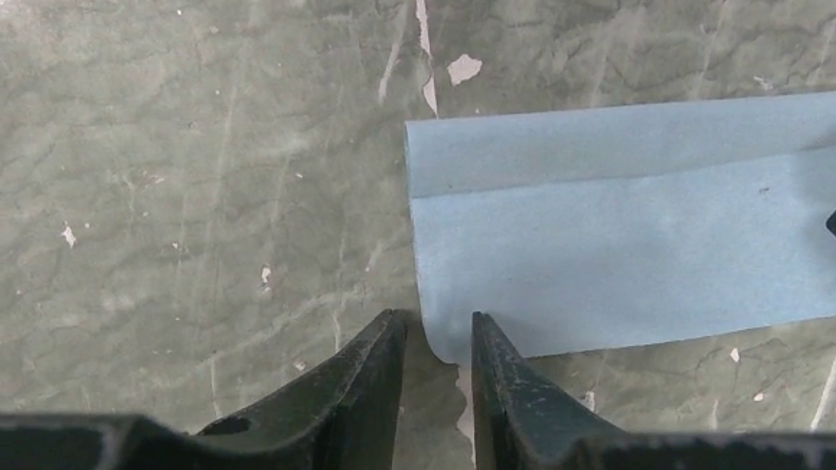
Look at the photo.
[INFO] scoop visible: no
[INFO] sideways offset of the cloth @ (634, 238) from fingertips: 4.8 centimetres right
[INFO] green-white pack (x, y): not in this picture
